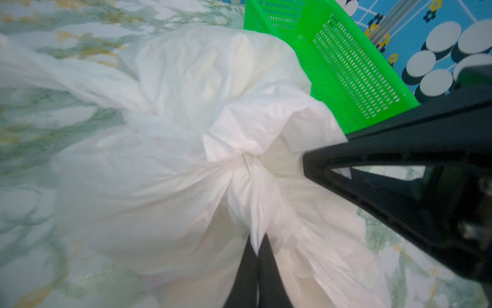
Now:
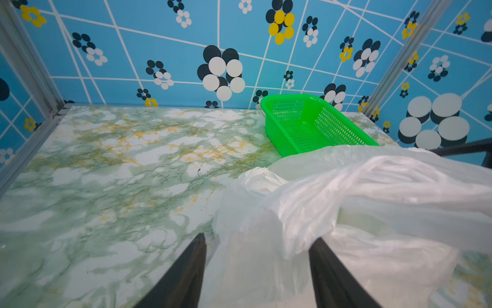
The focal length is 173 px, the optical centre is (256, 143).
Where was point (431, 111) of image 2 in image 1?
[456, 44]
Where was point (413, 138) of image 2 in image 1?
[419, 78]
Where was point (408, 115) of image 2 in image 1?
[424, 47]
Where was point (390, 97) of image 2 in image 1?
[409, 20]
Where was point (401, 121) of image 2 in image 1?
[411, 56]
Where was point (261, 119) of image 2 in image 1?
[238, 20]
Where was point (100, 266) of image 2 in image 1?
out of view
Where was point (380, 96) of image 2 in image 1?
[397, 18]
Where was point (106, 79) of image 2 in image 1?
out of view
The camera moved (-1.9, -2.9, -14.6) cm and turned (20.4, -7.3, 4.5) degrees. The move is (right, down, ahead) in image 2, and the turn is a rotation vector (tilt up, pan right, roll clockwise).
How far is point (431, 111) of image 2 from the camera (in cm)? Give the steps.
Same point in image 1: (456, 44)
Lens distortion: small, but non-square pixels can throw off triangulation
Estimated depth ≈ 64.9 cm
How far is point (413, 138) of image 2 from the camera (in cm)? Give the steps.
Same point in image 1: (419, 78)
Lens distortion: small, but non-square pixels can throw off triangulation
Estimated depth ≈ 70.3 cm
